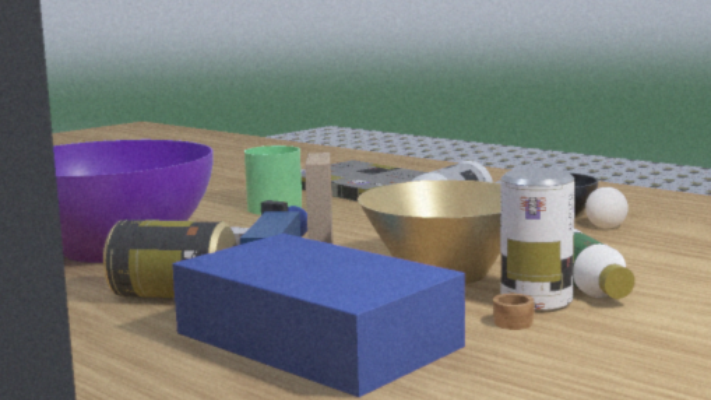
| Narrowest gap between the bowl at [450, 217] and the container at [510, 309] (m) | 0.076 m |
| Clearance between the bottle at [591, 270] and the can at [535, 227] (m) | 0.006 m |
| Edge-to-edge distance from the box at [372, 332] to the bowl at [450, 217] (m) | 0.067 m |
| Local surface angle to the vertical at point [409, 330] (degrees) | 0 deg |
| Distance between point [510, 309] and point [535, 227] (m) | 0.078 m |
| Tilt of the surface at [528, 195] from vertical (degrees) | 0 deg |
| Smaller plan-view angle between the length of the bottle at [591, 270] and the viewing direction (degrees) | 13 deg |
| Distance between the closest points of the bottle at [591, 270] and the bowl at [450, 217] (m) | 0.034 m |
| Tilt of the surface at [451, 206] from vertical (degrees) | 30 deg |
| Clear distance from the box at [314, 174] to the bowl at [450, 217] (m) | 0.040 m |
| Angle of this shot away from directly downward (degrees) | 78 deg |
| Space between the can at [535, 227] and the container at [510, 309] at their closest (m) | 0.011 m |
